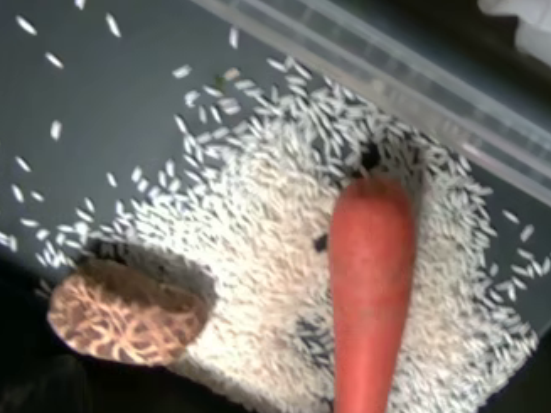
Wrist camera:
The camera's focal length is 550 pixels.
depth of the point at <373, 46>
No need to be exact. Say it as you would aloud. One hundred seventy-four millimetres.
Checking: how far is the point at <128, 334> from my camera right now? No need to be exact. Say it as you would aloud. Two hundred twenty-six millimetres.
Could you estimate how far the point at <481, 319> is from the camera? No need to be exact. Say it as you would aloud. Two hundred twelve millimetres.
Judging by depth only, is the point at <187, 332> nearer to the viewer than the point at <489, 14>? No.
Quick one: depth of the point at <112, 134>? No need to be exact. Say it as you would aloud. Two hundred sixteen millimetres.
